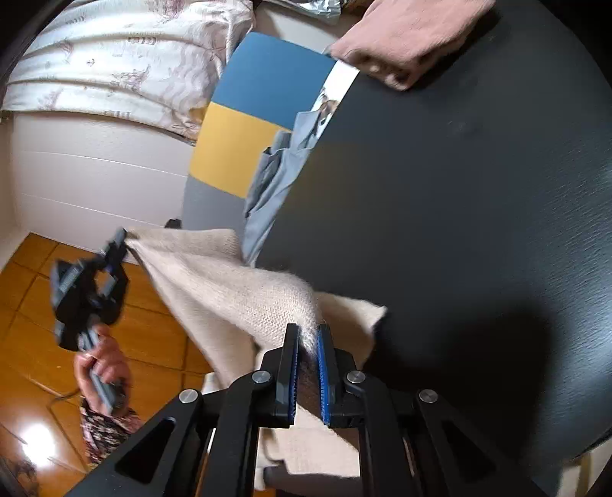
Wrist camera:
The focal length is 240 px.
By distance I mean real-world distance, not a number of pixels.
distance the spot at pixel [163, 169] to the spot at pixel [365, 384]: 1486 millimetres
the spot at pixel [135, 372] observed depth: 974 millimetres
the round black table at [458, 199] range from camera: 146 millimetres
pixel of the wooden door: not in view
